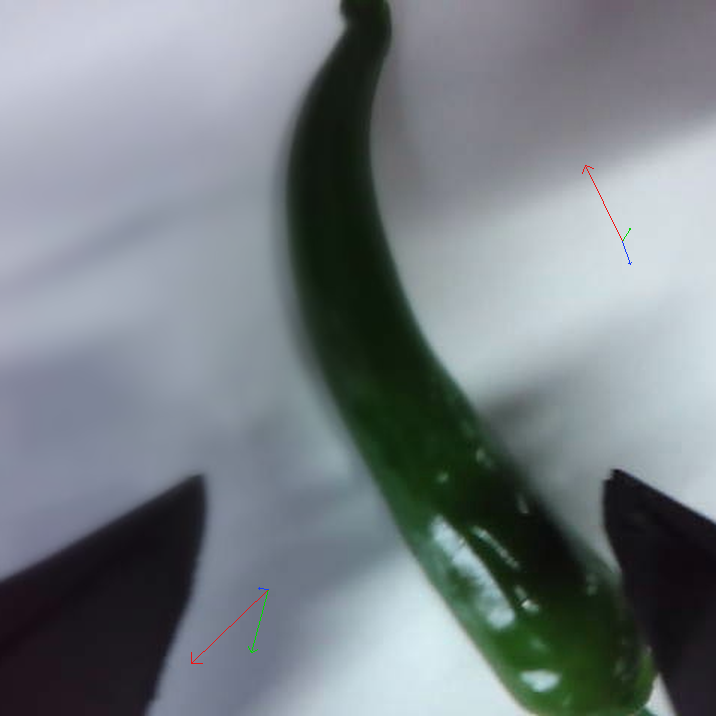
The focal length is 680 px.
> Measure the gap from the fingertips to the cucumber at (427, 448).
1.2cm
